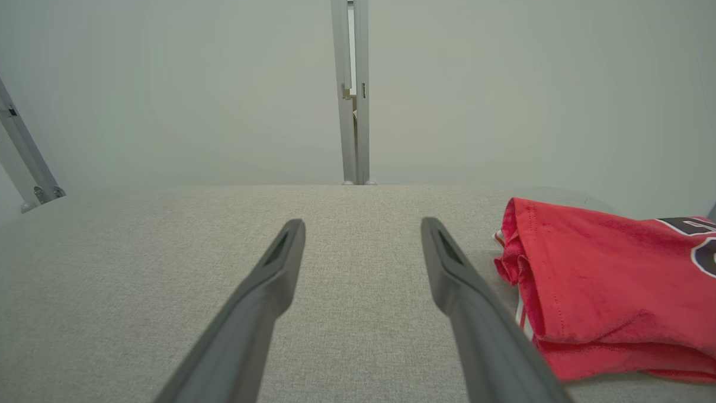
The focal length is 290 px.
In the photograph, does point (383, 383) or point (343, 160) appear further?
point (343, 160)

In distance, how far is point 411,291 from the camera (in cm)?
29.9

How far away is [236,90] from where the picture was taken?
754 mm

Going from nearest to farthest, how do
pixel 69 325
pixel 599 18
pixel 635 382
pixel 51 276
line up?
pixel 635 382 < pixel 69 325 < pixel 51 276 < pixel 599 18

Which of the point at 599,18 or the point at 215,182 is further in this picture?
the point at 215,182

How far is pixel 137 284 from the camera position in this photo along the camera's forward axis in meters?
0.32

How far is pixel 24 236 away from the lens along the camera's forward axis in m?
0.42

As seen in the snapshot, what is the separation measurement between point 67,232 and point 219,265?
0.29 m

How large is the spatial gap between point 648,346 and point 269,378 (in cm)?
28.7

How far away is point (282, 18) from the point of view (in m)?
0.67

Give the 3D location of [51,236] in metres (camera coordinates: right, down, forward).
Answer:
(-0.465, 0.053, 0.414)

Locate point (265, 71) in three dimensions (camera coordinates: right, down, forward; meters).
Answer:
(-0.231, -0.326, 0.725)

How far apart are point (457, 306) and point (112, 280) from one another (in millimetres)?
403

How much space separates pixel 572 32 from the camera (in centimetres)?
62.7

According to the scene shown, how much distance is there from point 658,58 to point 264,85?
2.993 feet

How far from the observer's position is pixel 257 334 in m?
0.07

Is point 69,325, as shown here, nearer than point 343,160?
Yes

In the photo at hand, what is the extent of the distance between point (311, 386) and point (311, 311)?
68 mm

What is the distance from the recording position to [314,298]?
0.29 meters

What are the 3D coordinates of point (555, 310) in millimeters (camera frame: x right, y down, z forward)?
(145, 81, 214)

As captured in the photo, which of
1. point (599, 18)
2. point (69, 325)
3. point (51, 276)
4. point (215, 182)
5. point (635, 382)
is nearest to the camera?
point (635, 382)

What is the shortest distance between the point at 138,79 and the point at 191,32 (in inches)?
8.27

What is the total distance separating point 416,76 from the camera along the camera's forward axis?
0.71 metres
